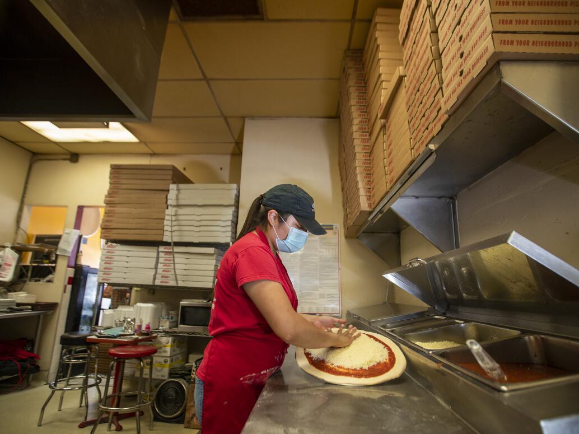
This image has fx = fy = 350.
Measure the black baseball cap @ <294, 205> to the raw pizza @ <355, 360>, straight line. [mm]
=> roughly 540 mm
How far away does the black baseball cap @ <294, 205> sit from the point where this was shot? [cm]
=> That's 121.7 cm.
